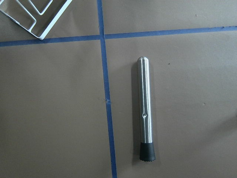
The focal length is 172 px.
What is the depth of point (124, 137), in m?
0.359
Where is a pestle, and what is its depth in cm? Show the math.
Position in the image: (145, 111)
Endpoints: (140, 56), (147, 161)
Size in pixels = sqrt((147 - 140)^2 + (161 - 56)^2) = 105 px
True size: about 20.7 cm
Depth = focal length * true size / size in pixels = 172 * 20.7 / 105 = 33.9 cm
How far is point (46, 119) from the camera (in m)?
0.349
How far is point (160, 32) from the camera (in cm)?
36.5
